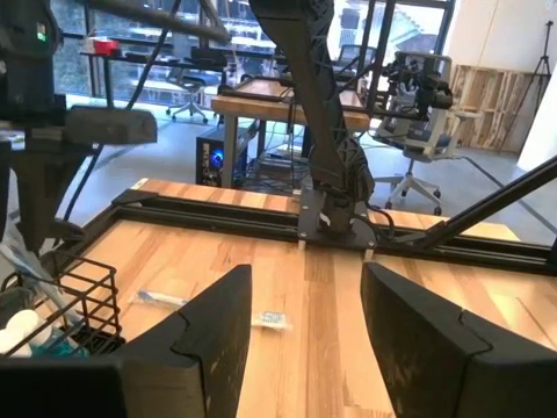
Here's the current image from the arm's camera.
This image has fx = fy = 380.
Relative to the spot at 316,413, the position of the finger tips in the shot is higher.
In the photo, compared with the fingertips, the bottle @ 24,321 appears lower.
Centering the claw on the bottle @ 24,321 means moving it 193 millimetres to the left and 110 millimetres down.
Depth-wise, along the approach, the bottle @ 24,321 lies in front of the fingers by 129 millimetres.
